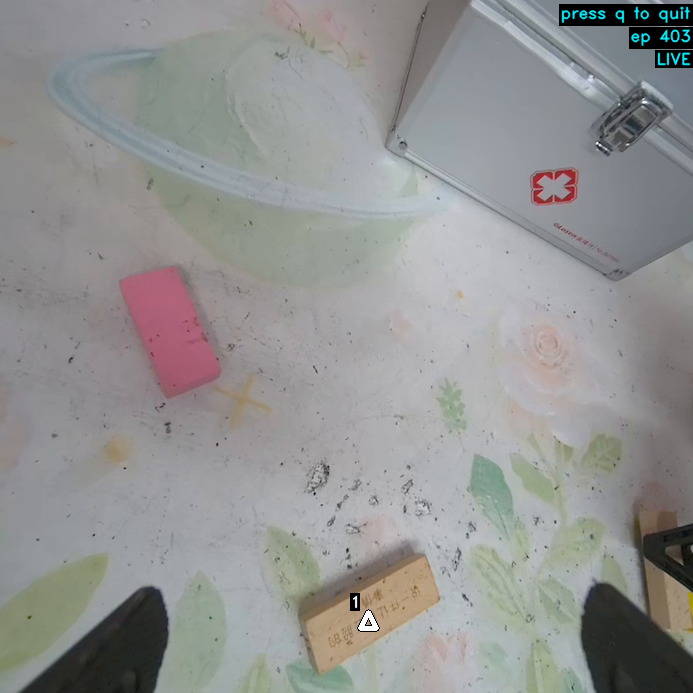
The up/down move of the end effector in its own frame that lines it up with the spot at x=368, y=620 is 123 mm down.
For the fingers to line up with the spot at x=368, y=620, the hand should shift 3 mm to the left.
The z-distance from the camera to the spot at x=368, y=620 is 225 mm.
